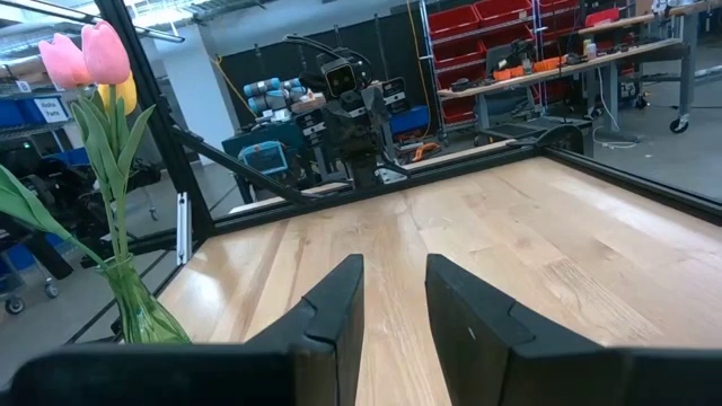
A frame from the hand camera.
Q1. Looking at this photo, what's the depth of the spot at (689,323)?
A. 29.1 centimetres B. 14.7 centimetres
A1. A.

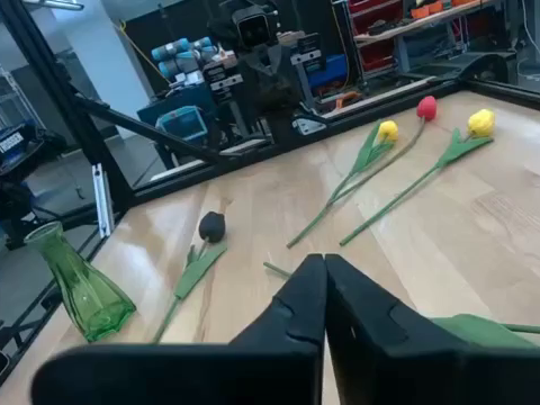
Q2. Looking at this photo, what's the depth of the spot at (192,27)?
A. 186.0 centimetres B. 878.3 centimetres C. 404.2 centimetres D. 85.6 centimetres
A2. C.

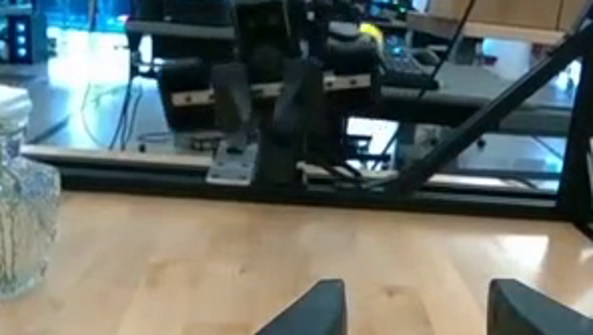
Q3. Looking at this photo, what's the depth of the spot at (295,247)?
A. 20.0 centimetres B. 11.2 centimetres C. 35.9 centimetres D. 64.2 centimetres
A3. D.

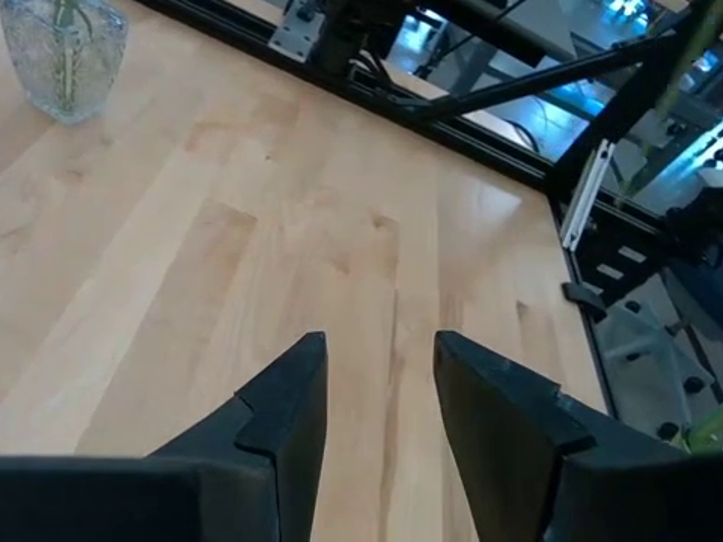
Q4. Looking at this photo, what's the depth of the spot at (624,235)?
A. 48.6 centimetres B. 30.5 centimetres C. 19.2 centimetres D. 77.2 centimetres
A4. D.

